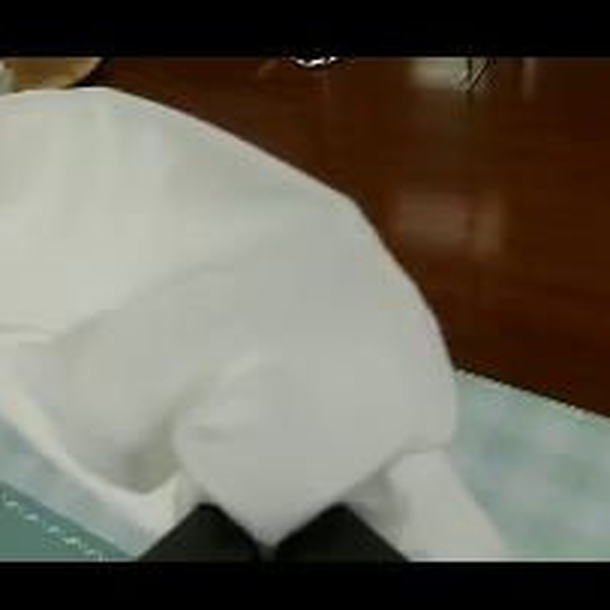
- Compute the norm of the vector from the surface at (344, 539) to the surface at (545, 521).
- roughly 60.8 cm
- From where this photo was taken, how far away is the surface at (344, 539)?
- roughly 13.8 cm
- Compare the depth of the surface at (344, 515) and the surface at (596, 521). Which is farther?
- the surface at (596, 521)
